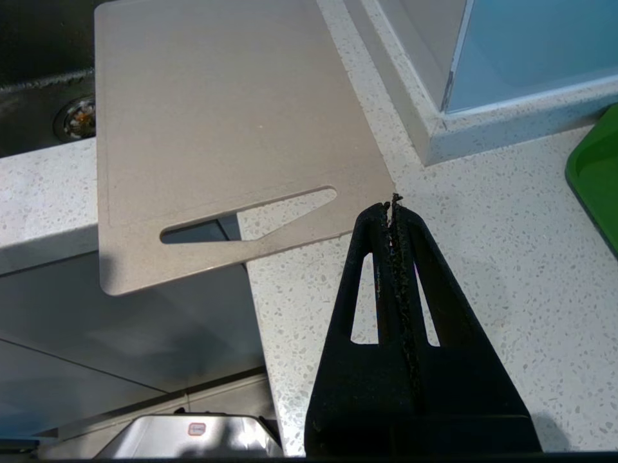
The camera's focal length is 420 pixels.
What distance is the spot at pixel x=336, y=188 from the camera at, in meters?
0.349
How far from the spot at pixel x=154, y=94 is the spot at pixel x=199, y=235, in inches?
6.5
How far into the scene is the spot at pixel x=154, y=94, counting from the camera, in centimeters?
42.4
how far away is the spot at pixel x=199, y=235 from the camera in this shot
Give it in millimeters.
356
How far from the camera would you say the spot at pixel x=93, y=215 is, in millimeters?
372
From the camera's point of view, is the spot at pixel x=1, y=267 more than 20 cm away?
Yes
